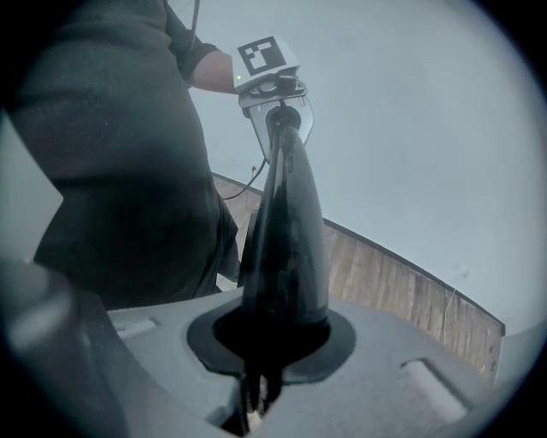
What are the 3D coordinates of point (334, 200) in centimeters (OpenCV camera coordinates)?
(48.4, -16.5, 98.6)

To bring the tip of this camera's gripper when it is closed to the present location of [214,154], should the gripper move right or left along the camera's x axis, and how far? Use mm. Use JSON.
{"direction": "left", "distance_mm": 740}

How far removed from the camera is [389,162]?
57.0 centimetres

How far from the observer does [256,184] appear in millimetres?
1375

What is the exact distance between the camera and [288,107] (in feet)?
0.477

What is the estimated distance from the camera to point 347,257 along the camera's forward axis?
1012 millimetres

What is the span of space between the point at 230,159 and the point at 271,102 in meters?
1.362

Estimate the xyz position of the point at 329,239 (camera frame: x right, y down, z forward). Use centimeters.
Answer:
(49.8, 16.8, 112.1)

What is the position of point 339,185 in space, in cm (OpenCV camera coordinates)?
(47.6, -26.3, 87.3)

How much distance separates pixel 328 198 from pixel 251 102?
3.234ft

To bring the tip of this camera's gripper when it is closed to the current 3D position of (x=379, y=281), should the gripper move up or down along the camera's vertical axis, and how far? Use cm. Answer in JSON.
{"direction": "down", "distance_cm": 47.0}

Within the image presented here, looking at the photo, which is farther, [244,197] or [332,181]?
[244,197]

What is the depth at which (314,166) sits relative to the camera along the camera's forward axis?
0.890m

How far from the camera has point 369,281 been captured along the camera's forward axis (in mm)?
870

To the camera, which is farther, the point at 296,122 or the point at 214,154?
the point at 214,154

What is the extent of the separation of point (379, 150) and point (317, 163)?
16.34 inches

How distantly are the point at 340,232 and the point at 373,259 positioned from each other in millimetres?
405

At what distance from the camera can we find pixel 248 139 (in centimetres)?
101.2

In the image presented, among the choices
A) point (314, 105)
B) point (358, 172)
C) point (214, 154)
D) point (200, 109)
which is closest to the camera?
point (314, 105)

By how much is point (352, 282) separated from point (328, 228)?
52.7 centimetres

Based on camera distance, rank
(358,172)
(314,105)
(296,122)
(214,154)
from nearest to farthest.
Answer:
(296,122) < (314,105) < (358,172) < (214,154)

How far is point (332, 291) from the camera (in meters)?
0.862

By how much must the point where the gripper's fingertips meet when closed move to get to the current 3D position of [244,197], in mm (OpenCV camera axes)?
(-341, -323, 1330)

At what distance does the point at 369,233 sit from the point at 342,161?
67.5 cm

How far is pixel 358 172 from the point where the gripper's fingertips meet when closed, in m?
0.912

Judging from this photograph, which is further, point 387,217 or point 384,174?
point 387,217

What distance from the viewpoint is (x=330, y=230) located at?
1.173m
